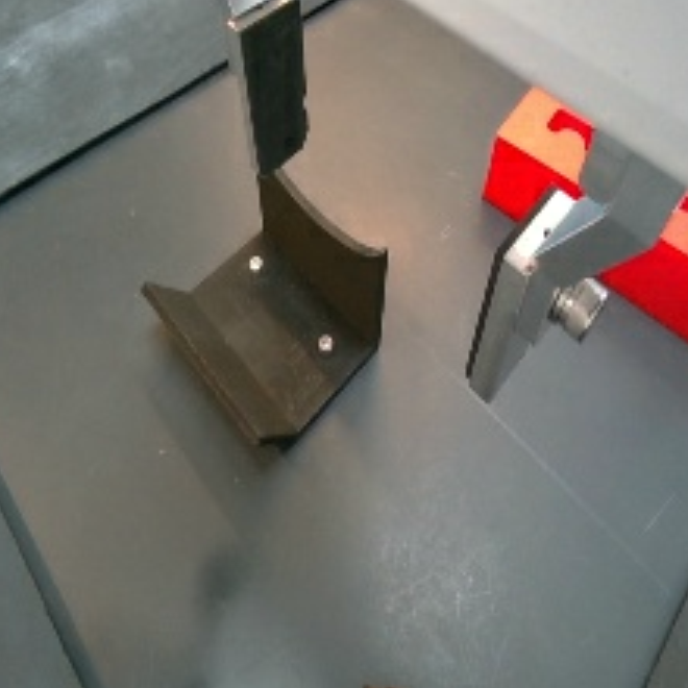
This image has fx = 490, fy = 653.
Please compare the fixture at (x=273, y=329) and point (x=195, y=592) and say which is nearer to the camera.
A: the fixture at (x=273, y=329) B: point (x=195, y=592)
B
Please compare point (x=57, y=414) and point (x=451, y=92) and say which is nearer to the camera.
A: point (x=57, y=414) B: point (x=451, y=92)
A
Please compare point (x=623, y=189) and point (x=229, y=142) and say which is nearer to the camera.
A: point (x=229, y=142) B: point (x=623, y=189)
B
Find the distance between point (x=451, y=92) and the fixture at (x=273, y=329).
A: 45.2cm B: 27.4cm
B
what is distance of point (x=526, y=661) to the camera
A: 25.7cm B: 39.4cm
A
How much distance lies between point (x=623, y=189) and point (x=57, y=414), point to point?
A: 33.7cm B: 8.9cm C: 13.8cm D: 21.6cm
A
What distance is point (x=145, y=564) from the camera at?
A: 43.1cm B: 17.9cm C: 67.0cm D: 27.8cm
D
